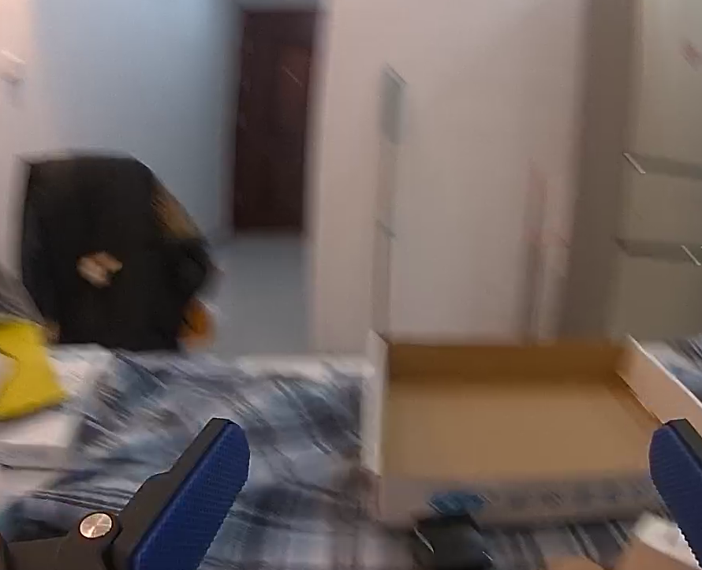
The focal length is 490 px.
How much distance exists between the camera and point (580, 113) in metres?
1.543

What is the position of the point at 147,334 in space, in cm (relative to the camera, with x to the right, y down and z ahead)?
(-61.1, 14.4, 135.3)

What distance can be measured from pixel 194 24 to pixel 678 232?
11.108 ft

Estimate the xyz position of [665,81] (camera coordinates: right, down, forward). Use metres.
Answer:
(0.845, -0.580, 1.052)

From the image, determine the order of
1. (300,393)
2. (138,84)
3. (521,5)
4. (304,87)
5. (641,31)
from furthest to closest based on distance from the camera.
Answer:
1. (304,87)
2. (138,84)
3. (521,5)
4. (641,31)
5. (300,393)

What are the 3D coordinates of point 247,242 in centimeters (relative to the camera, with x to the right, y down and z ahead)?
(-94.7, -37.7, 432.0)

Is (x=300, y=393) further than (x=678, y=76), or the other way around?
(x=678, y=76)

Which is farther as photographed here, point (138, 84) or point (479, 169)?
point (138, 84)

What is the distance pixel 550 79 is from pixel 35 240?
1.777 meters

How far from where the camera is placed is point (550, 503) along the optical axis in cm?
23.4

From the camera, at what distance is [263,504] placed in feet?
0.868

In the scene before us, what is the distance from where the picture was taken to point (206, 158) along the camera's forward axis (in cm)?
377.0

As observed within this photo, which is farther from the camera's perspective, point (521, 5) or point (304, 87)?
point (304, 87)

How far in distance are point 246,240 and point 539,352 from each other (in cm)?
417.3

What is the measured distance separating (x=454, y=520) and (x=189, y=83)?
3.621m

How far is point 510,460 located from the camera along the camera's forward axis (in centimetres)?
30.7

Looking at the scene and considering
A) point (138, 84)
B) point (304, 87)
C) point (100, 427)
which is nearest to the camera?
point (100, 427)

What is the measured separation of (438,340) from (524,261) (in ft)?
4.671

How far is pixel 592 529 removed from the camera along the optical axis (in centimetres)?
24.2

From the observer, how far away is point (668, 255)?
118.9 centimetres

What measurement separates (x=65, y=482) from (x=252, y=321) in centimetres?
234.4

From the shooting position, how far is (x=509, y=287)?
5.707ft

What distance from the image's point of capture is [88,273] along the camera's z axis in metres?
1.276
